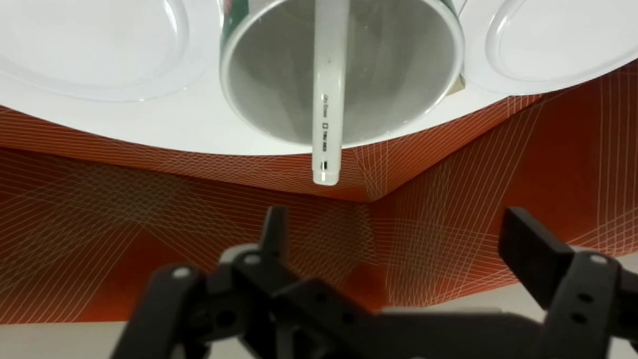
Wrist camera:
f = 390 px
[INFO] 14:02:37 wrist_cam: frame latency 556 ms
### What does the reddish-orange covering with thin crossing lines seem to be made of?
Probably fabric.

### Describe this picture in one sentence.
A white marker lies across a cup between two white plates, above a reddish-orange patterned cloth, with black gripper jaws in the foreground.

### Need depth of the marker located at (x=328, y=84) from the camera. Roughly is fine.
approx. 20 cm

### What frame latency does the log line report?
The log line reports a frame latency of 556 ms.

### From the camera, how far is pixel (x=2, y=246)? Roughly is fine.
approx. 81 cm

